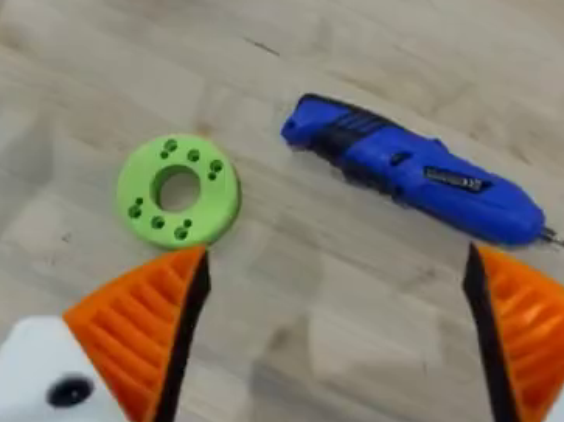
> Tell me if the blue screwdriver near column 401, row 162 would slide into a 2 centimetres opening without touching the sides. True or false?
false
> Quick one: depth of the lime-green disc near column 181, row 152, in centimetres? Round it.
42 centimetres.
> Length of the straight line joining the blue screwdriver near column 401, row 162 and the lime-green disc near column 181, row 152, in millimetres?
Just about 160 millimetres.
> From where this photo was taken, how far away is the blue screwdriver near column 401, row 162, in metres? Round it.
I'd estimate 0.40 metres.
